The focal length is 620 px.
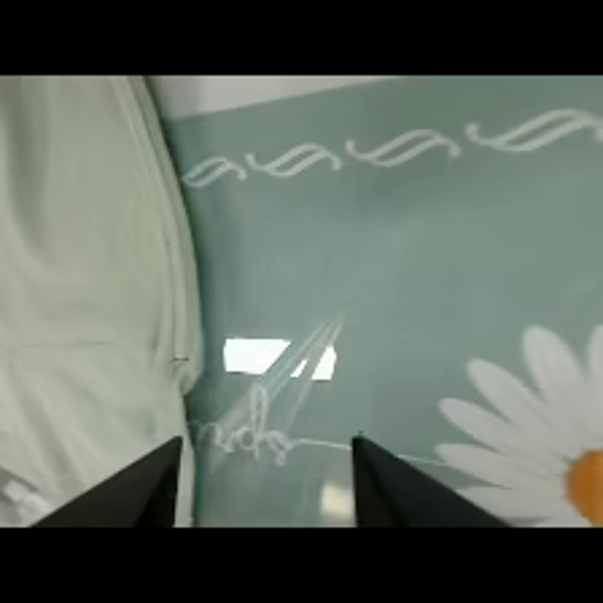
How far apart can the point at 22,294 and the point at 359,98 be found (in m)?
0.199

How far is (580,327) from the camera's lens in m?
0.176

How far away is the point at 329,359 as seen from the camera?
0.230m

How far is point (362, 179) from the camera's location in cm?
18.7

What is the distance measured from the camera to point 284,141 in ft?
0.634

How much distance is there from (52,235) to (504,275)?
7.34 inches

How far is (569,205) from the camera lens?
16.2 cm

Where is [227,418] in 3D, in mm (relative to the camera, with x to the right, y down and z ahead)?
(-15, 38, 279)

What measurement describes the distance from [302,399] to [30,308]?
148mm

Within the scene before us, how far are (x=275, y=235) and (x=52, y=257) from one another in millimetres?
116

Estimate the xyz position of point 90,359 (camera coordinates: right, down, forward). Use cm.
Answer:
(-8.5, 1.2, 30.7)

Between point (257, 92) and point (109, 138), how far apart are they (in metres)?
0.066

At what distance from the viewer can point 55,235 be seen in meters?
0.268

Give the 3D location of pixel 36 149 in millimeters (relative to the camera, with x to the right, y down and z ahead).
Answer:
(-90, -74, 247)

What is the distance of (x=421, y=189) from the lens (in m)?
0.180

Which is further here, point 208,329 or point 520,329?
point 208,329

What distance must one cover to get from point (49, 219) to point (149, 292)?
5.4 cm

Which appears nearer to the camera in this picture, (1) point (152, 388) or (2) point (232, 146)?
(2) point (232, 146)

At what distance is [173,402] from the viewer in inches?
11.34

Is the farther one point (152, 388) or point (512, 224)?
point (152, 388)

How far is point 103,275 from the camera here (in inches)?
10.57
